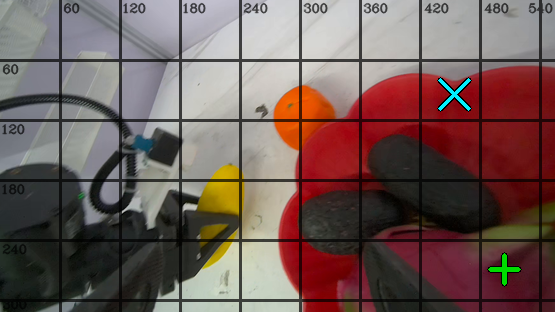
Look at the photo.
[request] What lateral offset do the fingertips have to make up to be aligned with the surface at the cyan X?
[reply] 161 mm to the right
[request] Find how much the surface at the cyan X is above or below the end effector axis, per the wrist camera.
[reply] 33 mm up
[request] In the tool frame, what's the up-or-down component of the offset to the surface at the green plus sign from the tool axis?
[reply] 23 mm down
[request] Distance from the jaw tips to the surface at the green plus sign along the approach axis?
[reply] Around 6 mm
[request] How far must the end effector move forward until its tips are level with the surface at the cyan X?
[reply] Around 106 mm
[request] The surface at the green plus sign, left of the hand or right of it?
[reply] Right
